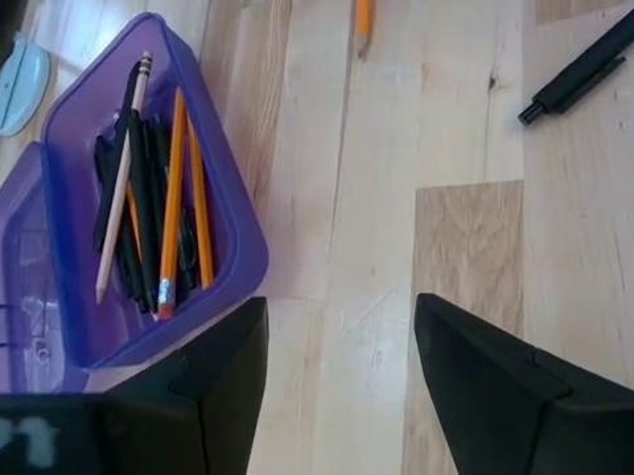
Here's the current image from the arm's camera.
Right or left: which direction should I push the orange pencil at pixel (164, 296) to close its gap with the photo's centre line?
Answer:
Right.
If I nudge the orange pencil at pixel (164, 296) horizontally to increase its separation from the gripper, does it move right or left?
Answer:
Left.
